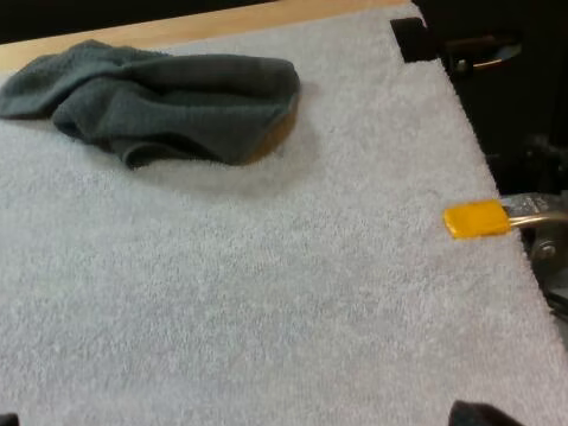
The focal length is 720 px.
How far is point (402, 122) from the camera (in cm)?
48.0
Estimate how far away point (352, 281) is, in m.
0.398
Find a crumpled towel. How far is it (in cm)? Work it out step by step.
Location: (152, 101)
Edges: (137, 166), (148, 51)
Apparent size = √((148 - 137)² + (166 - 51)²) = 116 px
Real size ≈ 7.8 cm
Distance = focal length × real size / apparent size = 720 × 7.8 / 116 = 48.4 cm
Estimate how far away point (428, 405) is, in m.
0.341
